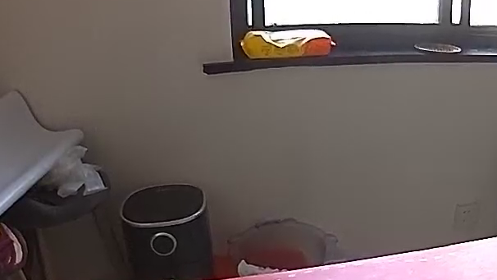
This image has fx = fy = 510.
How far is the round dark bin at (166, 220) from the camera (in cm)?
135.8
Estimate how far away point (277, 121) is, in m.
1.440
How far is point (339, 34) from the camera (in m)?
1.496
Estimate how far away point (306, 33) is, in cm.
139.1
